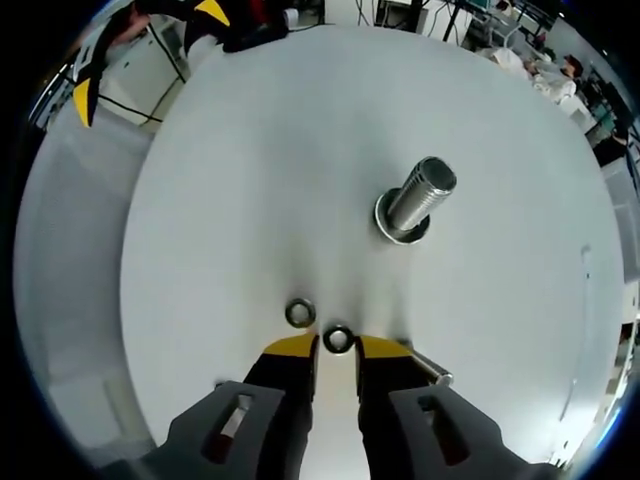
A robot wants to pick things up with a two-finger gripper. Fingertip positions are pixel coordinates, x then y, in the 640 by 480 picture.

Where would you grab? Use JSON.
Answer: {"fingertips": [[381, 178], [442, 230]]}

